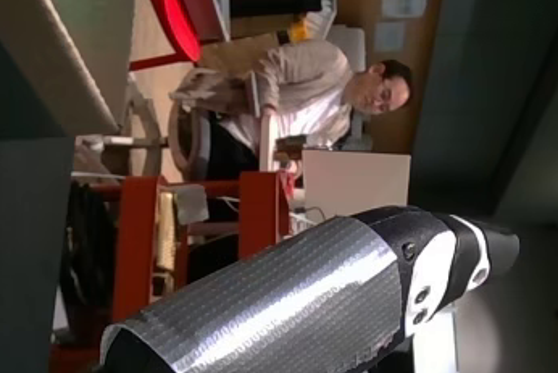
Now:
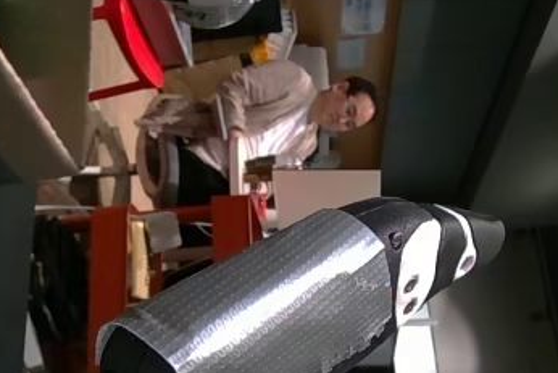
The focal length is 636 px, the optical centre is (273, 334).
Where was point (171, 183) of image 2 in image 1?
[201, 157]
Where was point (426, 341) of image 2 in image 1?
[447, 330]
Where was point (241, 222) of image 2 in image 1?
[268, 199]
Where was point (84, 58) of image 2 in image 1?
[129, 26]
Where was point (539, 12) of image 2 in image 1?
out of view
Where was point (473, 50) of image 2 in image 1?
[514, 39]
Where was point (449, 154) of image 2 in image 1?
[483, 144]
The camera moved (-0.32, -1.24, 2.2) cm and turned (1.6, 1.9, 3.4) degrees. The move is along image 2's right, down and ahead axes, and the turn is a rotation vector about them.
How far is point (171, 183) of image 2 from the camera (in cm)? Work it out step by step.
In image 1: (201, 157)
Lens distortion: small
With the camera's turn undone = (201, 157) rotated by (-1.6, -1.9, -3.4) degrees = (170, 180)
Shift in y = 180 − 183 = -3 px, too small to triangulate
Depth by eye ≈ 219.0 cm
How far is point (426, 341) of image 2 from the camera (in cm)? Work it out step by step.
In image 1: (447, 330)
Lens distortion: small
With the camera's turn undone = (447, 330) rotated by (-1.6, -1.9, -3.4) degrees = (425, 338)
Shift in y = 338 − 341 = -3 px, too small to triangulate
Depth by eye ≈ 544.8 cm
